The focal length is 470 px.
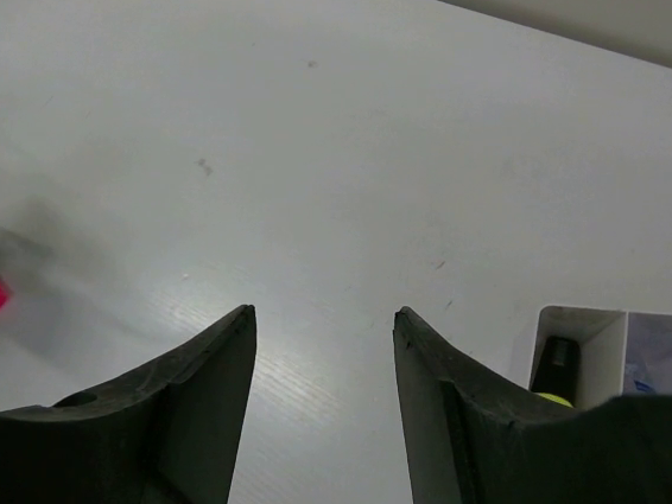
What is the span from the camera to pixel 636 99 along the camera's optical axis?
0.445 meters

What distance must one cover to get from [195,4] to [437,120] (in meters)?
0.360

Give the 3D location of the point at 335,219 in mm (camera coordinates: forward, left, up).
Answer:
(439, 1, 30)

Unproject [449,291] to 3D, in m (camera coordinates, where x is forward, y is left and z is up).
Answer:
(0.395, -0.096, -0.033)

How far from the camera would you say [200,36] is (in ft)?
1.867

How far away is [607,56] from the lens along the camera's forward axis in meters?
0.468

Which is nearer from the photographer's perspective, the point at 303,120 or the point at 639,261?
the point at 639,261

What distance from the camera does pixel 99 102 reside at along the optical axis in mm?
547

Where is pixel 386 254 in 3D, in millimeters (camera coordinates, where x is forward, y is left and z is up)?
(417, -45, -2)

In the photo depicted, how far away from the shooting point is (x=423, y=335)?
0.379 feet

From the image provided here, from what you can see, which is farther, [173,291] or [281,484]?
[173,291]

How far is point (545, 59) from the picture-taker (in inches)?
18.84

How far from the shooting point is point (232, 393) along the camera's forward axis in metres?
0.120

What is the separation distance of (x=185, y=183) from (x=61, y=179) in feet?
0.482

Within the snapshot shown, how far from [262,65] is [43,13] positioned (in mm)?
347

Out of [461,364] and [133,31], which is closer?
[461,364]

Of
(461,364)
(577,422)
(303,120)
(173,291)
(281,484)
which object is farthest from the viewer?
(303,120)

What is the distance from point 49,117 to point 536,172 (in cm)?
54.3

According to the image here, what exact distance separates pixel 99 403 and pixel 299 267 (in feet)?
1.154

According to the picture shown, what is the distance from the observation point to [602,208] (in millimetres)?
405

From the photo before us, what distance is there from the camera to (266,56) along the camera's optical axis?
539 millimetres

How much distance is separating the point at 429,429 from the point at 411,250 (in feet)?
1.088

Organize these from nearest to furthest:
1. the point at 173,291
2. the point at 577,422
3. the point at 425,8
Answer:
the point at 577,422 < the point at 173,291 < the point at 425,8
